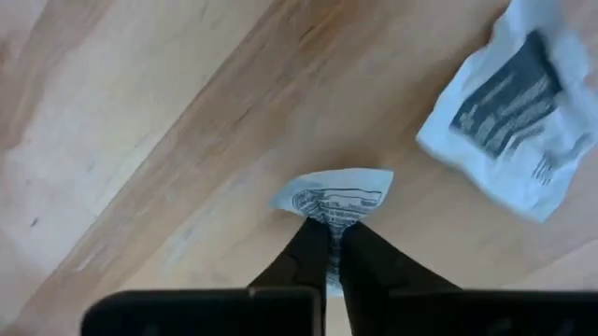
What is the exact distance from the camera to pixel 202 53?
0.086 meters

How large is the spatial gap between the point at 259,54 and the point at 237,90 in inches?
0.48

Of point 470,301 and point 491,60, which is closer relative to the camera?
point 470,301

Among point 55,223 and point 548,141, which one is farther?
point 55,223

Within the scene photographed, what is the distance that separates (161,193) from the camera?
0.353ft

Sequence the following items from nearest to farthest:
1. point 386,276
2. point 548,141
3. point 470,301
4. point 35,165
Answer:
point 470,301 < point 386,276 < point 548,141 < point 35,165

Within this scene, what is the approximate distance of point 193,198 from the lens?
0.353 feet

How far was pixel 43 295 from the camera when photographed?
0.441 feet

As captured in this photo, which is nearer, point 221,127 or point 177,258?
point 221,127

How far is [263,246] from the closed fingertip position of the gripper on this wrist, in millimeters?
27

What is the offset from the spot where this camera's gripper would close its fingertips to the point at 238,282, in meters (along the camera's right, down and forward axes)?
(-0.036, 0.026, 0.014)

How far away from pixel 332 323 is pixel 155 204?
3.42 inches

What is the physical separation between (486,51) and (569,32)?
0.021 metres

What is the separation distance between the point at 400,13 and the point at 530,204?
0.237 feet

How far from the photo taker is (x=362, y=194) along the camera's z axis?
9.8cm

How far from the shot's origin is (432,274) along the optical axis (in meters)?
0.063

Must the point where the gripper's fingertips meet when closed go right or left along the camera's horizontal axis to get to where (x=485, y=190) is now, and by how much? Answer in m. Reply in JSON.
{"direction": "right", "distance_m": 0.047}

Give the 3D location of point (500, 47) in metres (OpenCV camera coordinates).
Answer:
(0.053, -0.033, 0.079)

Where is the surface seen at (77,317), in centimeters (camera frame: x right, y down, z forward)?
(-10.5, 6.8, 14.0)

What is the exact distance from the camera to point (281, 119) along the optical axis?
3.67 inches

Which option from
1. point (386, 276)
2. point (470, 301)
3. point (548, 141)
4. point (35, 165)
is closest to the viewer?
point (470, 301)

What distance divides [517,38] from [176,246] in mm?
129

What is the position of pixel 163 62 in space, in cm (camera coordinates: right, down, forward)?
(-4.1, -3.2, 8.8)

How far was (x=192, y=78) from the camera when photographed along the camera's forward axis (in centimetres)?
9.0

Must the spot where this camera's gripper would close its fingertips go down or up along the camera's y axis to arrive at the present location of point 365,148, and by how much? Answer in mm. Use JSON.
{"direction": "up", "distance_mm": 26}

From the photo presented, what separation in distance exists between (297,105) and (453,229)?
0.070m

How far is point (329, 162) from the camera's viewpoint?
98 mm
